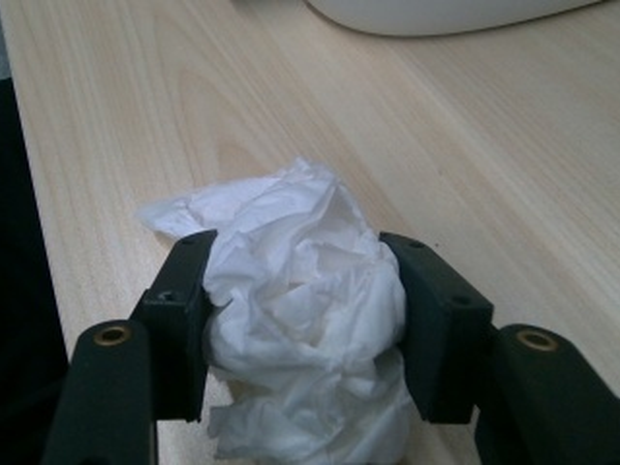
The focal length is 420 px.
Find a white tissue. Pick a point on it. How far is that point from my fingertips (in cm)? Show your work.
Where the fingertips would meet: at (288, 256), depth ~ 11.2 cm
White tissue: at (299, 330), depth ~ 7.4 cm
Forward = object depth - fingertip depth = 7.4 - 11.2 = -3.8 cm
Right of the fingertips ~ -0.1 cm
Down from the fingertips ~ 1.1 cm
Distance = sqrt(forward**2 + right**2 + down**2) = sqrt((-3.8)**2 + (-0.1)**2 + 1.1**2) = 4.0 cm
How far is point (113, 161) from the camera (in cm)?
15.0
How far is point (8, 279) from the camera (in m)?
0.230
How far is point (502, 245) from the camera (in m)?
0.117
